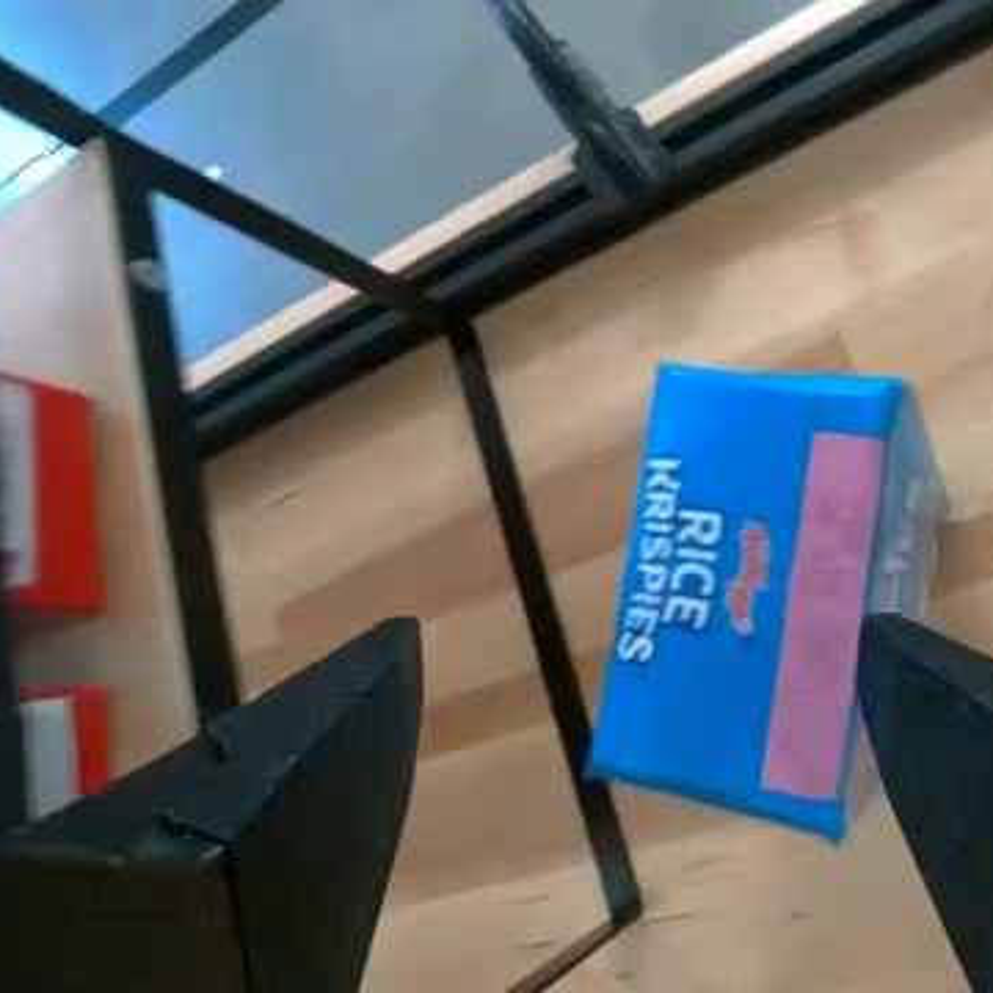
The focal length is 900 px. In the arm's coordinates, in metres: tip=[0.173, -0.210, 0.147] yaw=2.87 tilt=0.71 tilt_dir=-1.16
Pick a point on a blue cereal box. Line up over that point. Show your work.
Blue cereal box: pixel (790, 506)
Where the gripper would land: (737, 648)
Gap right in the image: about 0.008 m
Gap up in the image: about 0.022 m
Image right, in the arm's axes = (cos(yaw), sin(yaw)) = (cos(2.87), sin(2.87)) = (-0.963, 0.268)
Image up, in the arm's axes = (-sin(yaw), cos(yaw)) = (-0.268, -0.963)
Move = gap right * image right + gap up * image up = 0.008 * (-0.963, 0.268) + 0.022 * (-0.268, -0.963) = (-0.014, -0.019) m
New position = tip + move = (0.173, -0.210) + (-0.014, -0.019) = (0.159, -0.229) m
Length of the move = sqrt((-0.014)^2 + (-0.019)^2) = 0.024 m
Lined up already (within 0.02 m)? 0.024 >= 0.02, so no
